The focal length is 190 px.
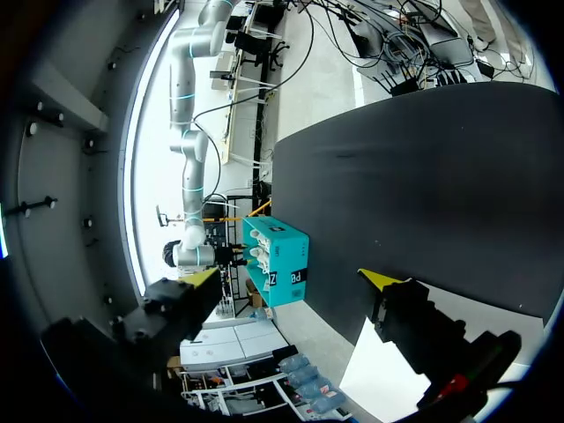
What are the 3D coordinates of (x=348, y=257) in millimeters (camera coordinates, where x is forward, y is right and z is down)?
(495, 177, 144)

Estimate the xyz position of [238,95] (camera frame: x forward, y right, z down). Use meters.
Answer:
(3.121, -0.950, -2.213)

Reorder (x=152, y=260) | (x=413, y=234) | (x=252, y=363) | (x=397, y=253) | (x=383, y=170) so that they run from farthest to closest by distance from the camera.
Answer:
1. (x=152, y=260)
2. (x=252, y=363)
3. (x=383, y=170)
4. (x=397, y=253)
5. (x=413, y=234)

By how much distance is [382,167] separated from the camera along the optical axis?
0.385 m

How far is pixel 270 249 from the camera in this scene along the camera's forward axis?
607 mm

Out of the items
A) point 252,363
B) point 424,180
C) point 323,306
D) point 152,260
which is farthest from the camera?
point 152,260

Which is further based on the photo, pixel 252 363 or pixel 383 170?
pixel 252 363

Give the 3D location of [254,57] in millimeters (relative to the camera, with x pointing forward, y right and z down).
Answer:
(2786, -641, -2991)

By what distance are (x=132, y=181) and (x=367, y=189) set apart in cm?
361.4

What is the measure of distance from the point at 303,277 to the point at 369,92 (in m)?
1.405

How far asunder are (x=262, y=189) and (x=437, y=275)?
258.0 centimetres

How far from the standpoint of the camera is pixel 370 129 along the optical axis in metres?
0.405

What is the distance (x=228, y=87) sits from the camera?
2.887m

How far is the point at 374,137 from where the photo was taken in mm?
399

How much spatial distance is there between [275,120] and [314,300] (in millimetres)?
2836

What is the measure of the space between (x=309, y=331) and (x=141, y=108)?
4.586m

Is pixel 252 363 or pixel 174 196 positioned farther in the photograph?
pixel 174 196

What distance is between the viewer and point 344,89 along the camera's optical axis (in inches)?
56.17

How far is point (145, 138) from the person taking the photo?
246.5cm

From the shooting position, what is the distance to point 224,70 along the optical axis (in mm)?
2711

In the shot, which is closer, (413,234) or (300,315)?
(413,234)

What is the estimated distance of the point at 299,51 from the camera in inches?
80.53

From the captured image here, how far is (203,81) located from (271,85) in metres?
1.391
